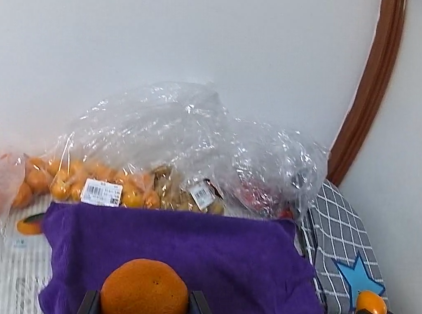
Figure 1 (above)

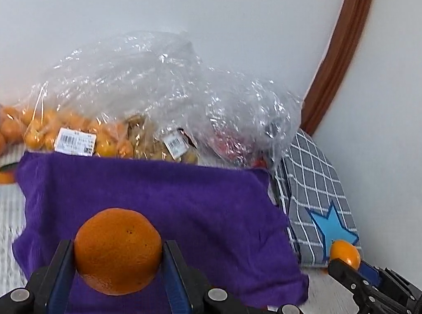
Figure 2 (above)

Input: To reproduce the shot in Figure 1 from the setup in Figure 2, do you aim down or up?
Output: up
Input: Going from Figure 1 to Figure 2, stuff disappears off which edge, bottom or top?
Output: top
